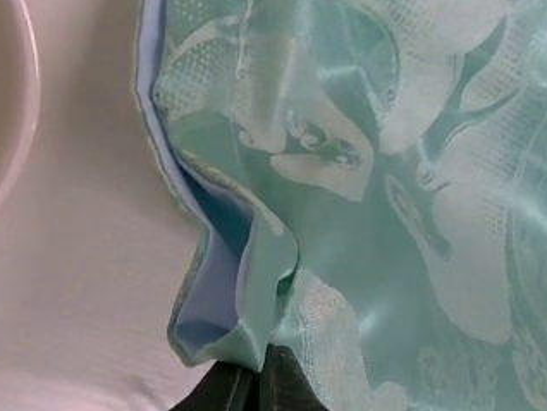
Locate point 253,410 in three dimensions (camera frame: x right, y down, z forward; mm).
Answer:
(-3, 33, 106)

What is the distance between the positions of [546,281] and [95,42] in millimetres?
198

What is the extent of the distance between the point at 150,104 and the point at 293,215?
5.8cm

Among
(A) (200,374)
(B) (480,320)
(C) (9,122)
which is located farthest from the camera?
(B) (480,320)

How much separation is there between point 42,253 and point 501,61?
0.560 ft

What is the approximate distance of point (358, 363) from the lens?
248 millimetres

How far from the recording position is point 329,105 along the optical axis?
22.8 centimetres

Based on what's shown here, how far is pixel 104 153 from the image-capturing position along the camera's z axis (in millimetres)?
215

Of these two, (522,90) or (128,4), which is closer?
(128,4)

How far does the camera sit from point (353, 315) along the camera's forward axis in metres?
0.245

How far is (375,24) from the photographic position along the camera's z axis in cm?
22.8

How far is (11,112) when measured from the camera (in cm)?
11.7

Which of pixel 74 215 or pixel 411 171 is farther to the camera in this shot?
pixel 411 171

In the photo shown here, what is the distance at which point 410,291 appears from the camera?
0.256 m

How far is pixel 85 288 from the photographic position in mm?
219

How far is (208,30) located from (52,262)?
8.8 cm

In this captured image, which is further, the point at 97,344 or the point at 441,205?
the point at 441,205

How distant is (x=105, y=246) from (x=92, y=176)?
23mm

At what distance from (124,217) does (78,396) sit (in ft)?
0.208

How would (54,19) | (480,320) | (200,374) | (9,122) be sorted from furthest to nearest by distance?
1. (480,320)
2. (200,374)
3. (54,19)
4. (9,122)

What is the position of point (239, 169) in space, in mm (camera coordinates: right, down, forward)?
(-11, -11, 220)

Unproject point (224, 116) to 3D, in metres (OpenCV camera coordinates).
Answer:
(-0.015, -0.028, 0.217)

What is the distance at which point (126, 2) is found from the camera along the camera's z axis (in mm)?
212
